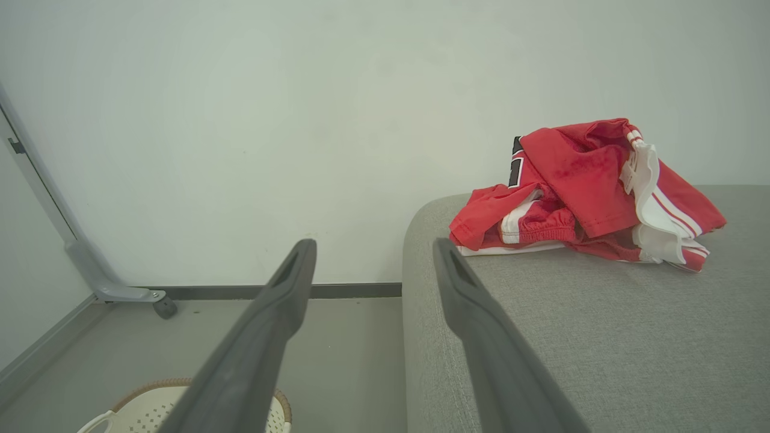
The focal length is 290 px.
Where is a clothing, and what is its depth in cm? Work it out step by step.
Pixel: (583, 192)
Endpoints: (585, 253), (595, 121)
Size in the image = sqrt((595 - 585)**2 + (253 - 121)**2) = 132 px
Physical size ~ 15.6 cm
Distance from the camera = focal length * physical size / size in the image = 290 * 15.6 / 132 = 34.3 cm
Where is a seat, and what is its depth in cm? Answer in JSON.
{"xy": [602, 325], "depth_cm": 28.2}
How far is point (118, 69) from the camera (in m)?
0.556
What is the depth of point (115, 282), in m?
0.841
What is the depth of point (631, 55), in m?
0.505
